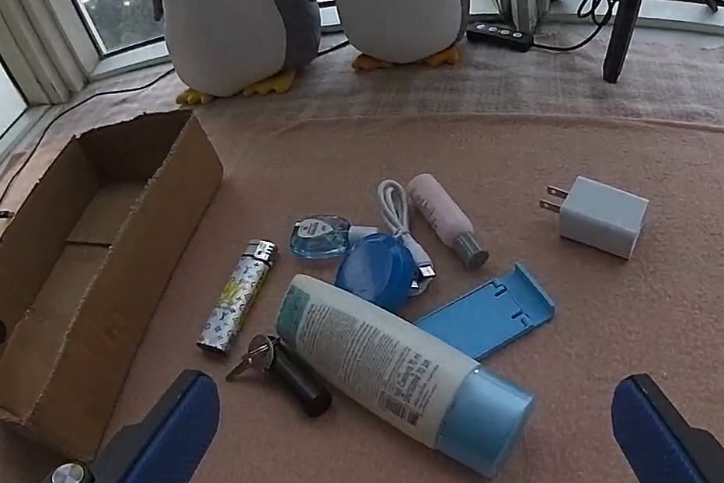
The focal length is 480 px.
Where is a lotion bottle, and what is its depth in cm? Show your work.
Pixel: (395, 369)
Edges: (374, 414), (422, 329)
Size in pixels = sqrt((422 - 374)**2 + (414 - 329)**2) = 98 px
Actual size ~ 4.5 cm
Distance from the camera = focal length * actual size / size in pixels = 480 * 4.5 / 98 = 22.0 cm
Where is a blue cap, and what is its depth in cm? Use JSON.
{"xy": [482, 425], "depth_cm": 18.5}
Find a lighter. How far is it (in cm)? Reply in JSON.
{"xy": [253, 267], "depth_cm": 29.2}
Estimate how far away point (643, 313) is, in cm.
23.4
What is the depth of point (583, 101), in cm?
36.3
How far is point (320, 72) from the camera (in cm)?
46.7
